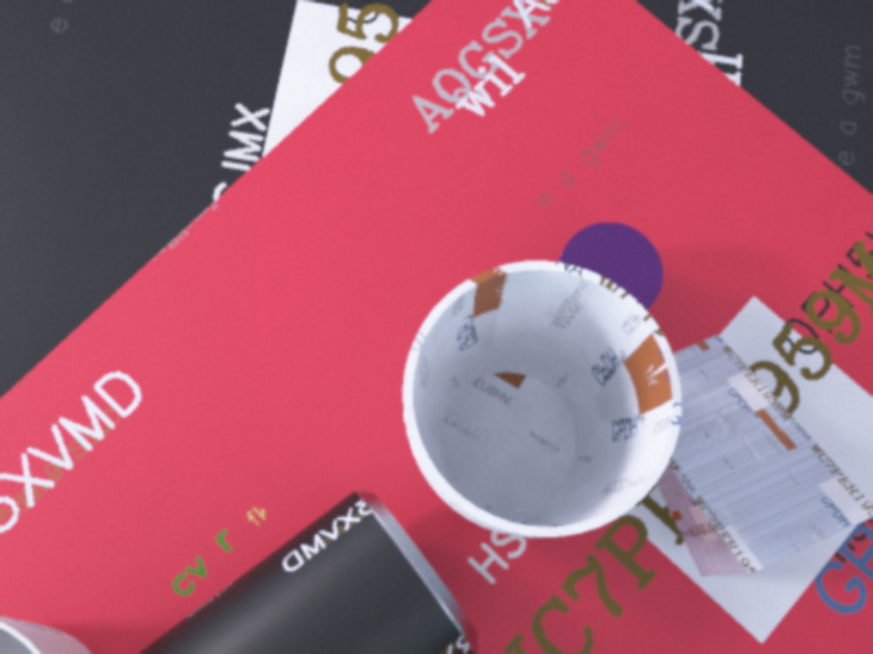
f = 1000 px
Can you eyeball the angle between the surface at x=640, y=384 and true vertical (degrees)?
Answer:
5°.
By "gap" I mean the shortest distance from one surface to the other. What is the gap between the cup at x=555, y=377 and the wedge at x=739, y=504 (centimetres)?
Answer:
1.7 centimeters.
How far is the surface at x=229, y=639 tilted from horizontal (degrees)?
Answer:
32°.
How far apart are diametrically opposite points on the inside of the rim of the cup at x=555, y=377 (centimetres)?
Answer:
8.4 centimeters.
